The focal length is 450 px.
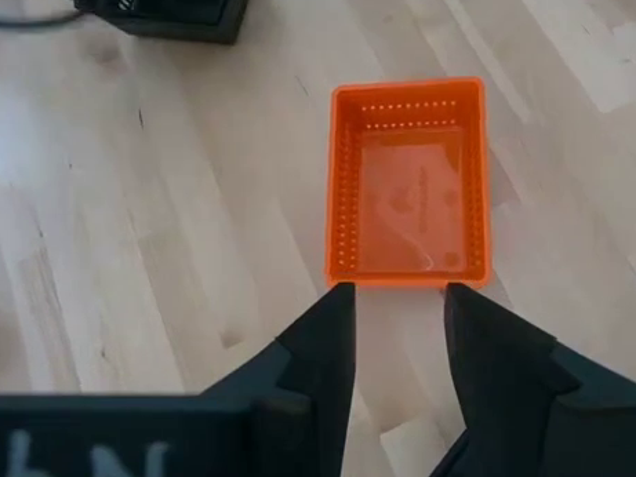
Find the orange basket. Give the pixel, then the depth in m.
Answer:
[411,181], 0.363 m

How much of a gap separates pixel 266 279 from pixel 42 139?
1.019 ft

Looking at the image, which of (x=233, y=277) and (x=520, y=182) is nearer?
(x=520, y=182)

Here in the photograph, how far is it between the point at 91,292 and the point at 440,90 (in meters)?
0.369

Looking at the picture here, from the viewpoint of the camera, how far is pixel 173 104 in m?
0.469

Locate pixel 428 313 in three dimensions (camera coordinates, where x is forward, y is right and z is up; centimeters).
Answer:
(35.5, 9.0, -6.1)

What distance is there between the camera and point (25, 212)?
0.490 m

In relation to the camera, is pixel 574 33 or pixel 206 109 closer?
pixel 574 33

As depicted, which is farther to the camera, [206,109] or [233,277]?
[206,109]

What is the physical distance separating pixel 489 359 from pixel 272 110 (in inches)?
15.58

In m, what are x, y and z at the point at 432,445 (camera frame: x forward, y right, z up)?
(0.334, 0.088, -0.159)

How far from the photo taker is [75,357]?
0.434 meters

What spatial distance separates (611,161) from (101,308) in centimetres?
47.2

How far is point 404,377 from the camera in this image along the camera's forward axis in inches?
13.78

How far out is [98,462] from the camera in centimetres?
3.7

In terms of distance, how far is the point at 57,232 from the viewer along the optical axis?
0.473m

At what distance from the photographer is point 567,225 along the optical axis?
340 millimetres

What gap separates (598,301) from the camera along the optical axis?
323mm
